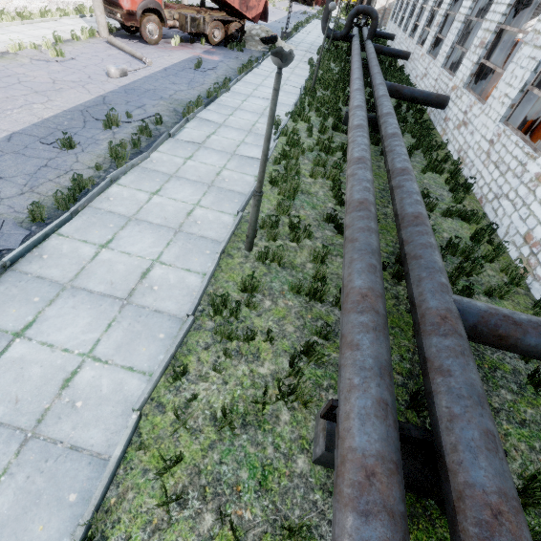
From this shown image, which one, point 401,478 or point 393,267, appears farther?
point 393,267

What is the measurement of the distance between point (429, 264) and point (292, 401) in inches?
113

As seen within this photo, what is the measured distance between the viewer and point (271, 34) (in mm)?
22044

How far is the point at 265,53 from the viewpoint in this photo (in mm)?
20634

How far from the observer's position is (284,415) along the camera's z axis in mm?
3995

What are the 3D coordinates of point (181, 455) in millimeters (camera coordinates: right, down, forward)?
(-962, 1982, 3239)

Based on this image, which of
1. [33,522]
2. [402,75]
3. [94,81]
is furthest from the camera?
[402,75]

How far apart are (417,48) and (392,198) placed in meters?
22.2

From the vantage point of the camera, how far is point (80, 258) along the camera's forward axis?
5.21 meters

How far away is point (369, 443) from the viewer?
2707 mm

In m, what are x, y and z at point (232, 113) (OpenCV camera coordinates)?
(-1.45, -5.93, 11.51)

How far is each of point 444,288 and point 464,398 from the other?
164 centimetres

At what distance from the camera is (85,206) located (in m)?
6.18

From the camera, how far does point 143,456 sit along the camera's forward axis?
133 inches

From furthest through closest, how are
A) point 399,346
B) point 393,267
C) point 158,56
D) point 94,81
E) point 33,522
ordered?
point 158,56 > point 94,81 > point 393,267 > point 399,346 > point 33,522

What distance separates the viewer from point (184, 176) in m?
7.73

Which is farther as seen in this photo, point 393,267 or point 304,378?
point 393,267

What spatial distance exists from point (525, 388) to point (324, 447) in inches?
151

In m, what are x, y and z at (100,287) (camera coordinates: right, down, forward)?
(-2.75, 0.27, 4.84)

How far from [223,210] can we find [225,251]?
1.40 meters

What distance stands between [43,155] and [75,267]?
4.19m

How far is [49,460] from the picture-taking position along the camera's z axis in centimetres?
318

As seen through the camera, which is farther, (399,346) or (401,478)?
(399,346)
